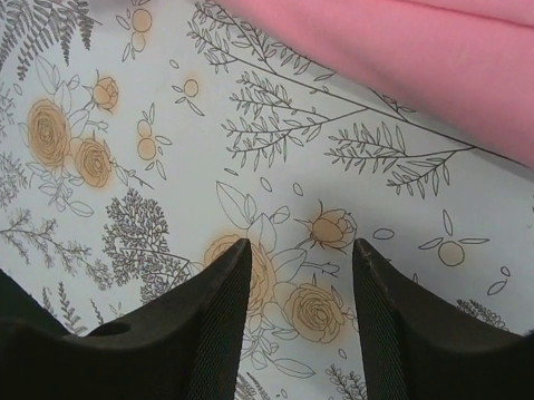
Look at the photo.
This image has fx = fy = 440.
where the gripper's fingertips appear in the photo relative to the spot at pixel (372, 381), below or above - Above.
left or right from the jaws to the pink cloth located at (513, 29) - Right.
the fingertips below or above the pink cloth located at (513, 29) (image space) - Below.
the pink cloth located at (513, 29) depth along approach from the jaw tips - 4 cm.
